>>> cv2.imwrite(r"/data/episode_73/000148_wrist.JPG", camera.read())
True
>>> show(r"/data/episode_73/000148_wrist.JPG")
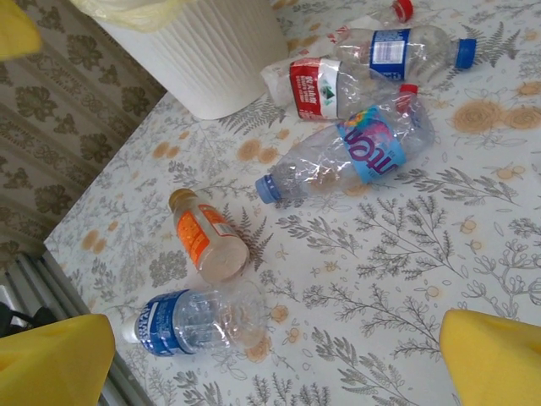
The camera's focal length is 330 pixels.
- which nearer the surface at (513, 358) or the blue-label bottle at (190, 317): The surface at (513, 358)
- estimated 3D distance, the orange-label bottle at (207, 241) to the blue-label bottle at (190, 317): 3.0 in
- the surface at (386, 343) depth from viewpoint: 10.8 in
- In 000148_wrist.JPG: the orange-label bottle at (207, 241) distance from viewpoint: 13.6 in
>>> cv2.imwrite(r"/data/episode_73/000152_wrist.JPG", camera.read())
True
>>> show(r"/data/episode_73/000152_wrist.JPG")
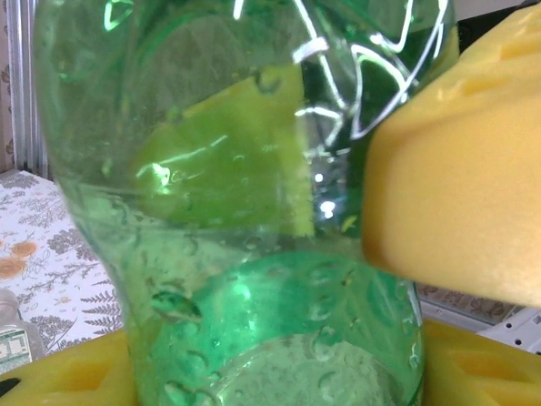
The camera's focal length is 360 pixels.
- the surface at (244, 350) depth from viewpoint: 2.1 in
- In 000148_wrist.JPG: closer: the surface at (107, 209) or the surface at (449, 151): The surface at (449, 151)
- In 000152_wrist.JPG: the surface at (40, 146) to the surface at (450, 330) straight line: 31.9 in
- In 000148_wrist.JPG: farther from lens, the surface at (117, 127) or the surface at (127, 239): The surface at (117, 127)
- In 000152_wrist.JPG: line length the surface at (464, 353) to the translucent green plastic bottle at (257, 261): 1.9 in
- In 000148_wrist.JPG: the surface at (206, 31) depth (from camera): 17.2 in
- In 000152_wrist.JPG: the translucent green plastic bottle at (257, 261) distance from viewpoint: 2.1 in
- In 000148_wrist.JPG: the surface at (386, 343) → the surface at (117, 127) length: 28.3 in
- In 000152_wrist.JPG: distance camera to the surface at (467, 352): 2.7 in
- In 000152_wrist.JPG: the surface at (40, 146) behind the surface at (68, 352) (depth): 24.8 in
